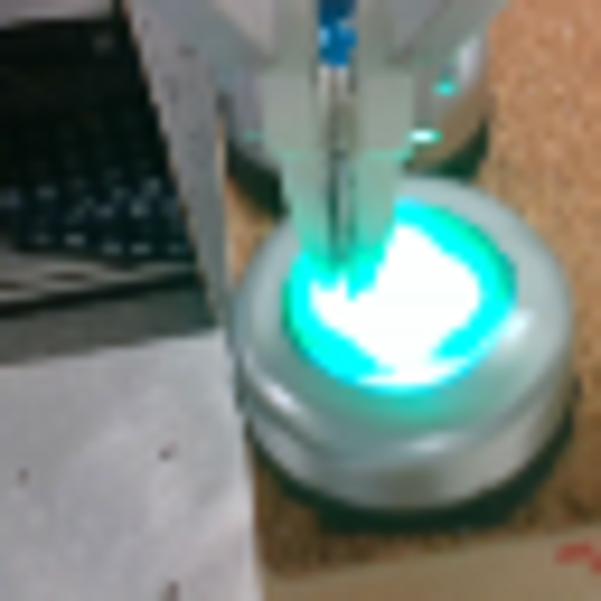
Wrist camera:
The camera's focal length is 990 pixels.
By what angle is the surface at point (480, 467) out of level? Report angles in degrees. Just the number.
78
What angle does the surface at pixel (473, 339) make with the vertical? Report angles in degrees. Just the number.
73
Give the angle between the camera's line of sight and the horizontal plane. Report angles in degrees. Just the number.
53
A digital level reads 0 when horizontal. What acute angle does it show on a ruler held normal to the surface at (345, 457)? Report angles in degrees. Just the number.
22
